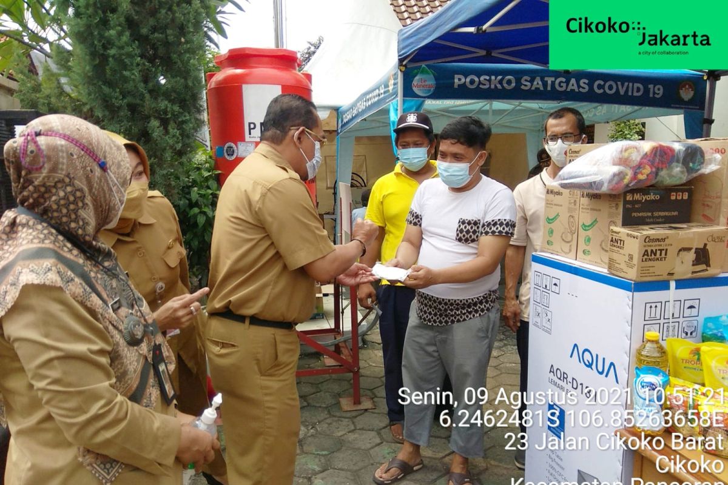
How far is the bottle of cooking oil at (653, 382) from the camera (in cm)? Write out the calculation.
Edges: (655, 331), (645, 433)
Actual size: about 32.6 cm
Size in pixels = sqrt((655 - 645)^2 + (433 - 331)^2) = 102 px
Focal length: about 480 px
Depth = focal length * actual size / size in pixels = 480 * 32.6 / 102 = 153.4 cm
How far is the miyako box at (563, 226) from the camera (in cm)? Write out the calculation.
Edges: (563, 188), (558, 255)
Actual size: about 28.6 cm
Size in pixels = sqrt((563 - 558)^2 + (255 - 188)^2) = 67 px
Depth = focal length * actual size / size in pixels = 480 * 28.6 / 67 = 204.9 cm
